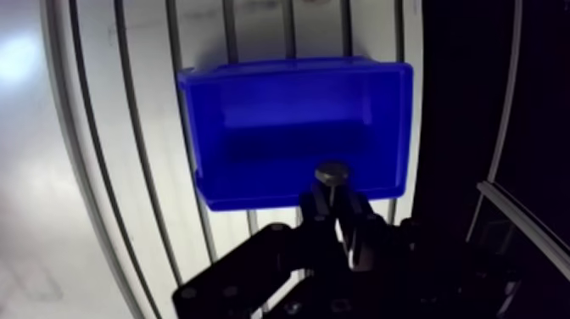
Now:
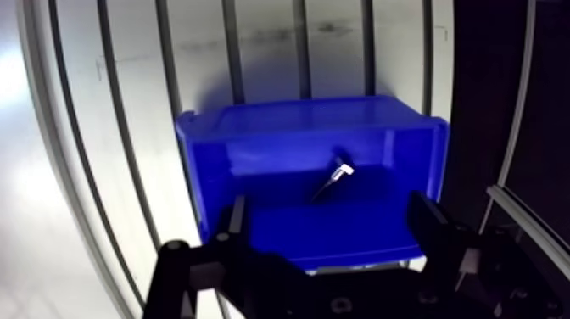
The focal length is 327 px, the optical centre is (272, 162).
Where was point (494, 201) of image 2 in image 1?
[484, 196]
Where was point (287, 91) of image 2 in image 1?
[275, 54]
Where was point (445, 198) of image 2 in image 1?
[436, 194]
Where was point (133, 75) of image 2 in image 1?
[141, 40]
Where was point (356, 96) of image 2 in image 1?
[336, 56]
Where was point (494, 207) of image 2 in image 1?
[484, 203]
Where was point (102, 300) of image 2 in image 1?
[98, 264]
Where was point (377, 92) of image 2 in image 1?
[354, 54]
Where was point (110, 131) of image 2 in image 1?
[117, 91]
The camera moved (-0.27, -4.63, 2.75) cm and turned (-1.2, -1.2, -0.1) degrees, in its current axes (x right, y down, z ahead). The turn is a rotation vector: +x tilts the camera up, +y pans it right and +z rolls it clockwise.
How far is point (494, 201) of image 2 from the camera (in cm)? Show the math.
In image 1: (484, 196)
Lens distortion: too large to triangulate
Depth by eye ≈ 139.5 cm
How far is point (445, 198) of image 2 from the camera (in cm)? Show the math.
In image 1: (436, 194)
Lens distortion: too large to triangulate
Depth by eye ≈ 138.1 cm
